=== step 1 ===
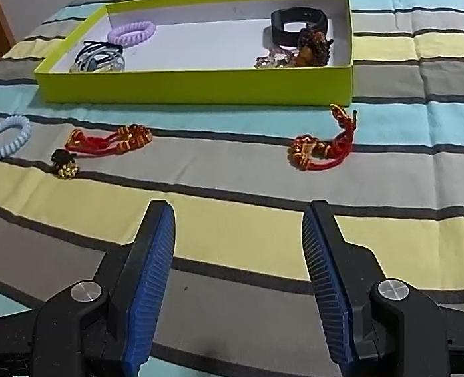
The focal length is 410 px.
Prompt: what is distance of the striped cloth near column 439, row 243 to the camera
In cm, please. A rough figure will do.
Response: 20 cm.

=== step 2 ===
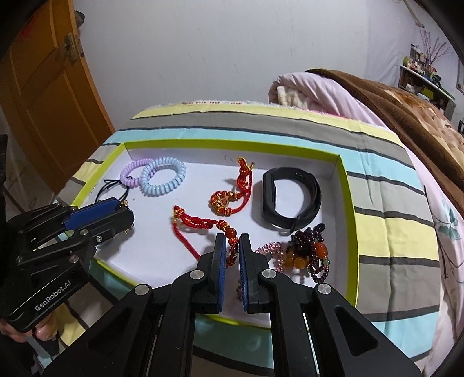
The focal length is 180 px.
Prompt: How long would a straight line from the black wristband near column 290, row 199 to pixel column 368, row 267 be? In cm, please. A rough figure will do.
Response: 10 cm.

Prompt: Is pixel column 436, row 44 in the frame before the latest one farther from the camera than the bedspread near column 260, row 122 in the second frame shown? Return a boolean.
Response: True

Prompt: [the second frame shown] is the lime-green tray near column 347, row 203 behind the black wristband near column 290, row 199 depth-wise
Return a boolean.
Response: False

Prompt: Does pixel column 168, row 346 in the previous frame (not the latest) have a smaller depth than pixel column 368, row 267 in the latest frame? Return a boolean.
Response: False

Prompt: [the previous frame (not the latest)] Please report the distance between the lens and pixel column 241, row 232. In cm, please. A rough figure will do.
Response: 23 cm.

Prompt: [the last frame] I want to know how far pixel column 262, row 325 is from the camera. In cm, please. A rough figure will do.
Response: 9 cm.

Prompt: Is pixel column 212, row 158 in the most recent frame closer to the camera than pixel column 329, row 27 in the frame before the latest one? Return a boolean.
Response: True

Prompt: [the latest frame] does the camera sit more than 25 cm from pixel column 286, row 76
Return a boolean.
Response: True

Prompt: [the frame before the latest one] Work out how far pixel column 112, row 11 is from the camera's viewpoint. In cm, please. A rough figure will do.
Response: 43 cm.

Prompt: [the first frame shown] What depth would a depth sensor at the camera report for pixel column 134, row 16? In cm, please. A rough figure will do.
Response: 43 cm.

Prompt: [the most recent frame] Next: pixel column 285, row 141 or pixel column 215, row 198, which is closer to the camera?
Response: Pixel column 215, row 198.

